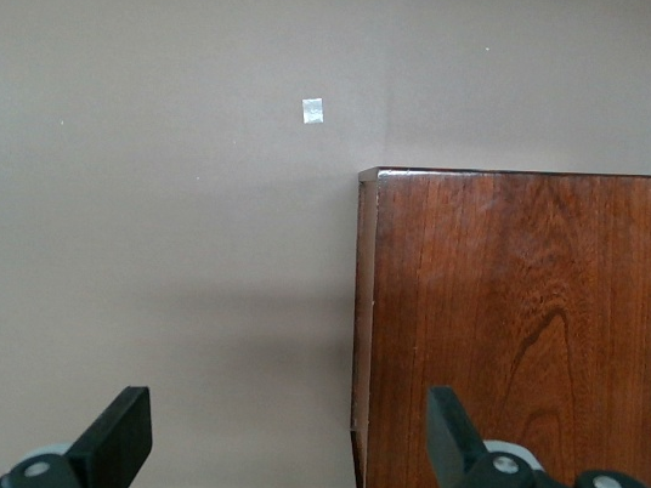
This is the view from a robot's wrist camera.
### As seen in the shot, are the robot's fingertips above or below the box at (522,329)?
below

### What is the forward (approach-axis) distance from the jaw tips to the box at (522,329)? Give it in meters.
0.227

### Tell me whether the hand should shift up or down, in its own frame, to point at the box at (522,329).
down

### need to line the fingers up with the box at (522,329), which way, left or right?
right

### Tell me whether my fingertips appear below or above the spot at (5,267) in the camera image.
below

